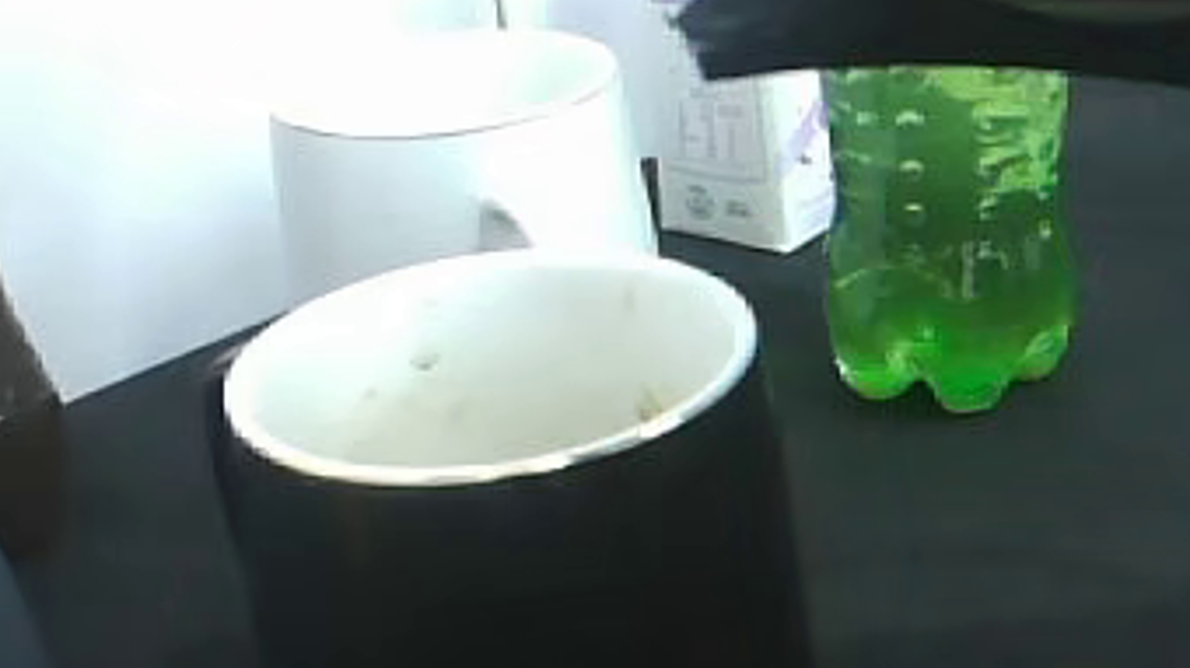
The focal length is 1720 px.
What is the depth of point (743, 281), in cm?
49.5
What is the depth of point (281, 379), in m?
0.264
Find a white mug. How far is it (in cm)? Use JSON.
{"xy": [456, 134], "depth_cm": 35.8}
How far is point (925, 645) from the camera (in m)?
0.322
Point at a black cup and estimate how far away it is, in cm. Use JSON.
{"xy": [516, 610], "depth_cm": 23.0}
